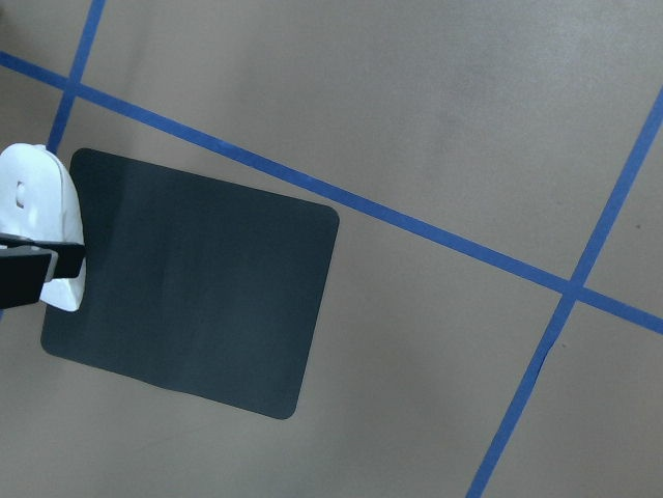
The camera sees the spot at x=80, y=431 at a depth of 381 mm.
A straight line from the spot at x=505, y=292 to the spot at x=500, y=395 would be 76 mm long.
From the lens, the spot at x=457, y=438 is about 350 mm away.
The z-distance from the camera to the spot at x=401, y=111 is 335 mm.
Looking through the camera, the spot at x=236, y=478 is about 370 mm away.
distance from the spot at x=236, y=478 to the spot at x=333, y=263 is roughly 185 mm
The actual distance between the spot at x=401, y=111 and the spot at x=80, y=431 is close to 351 mm.
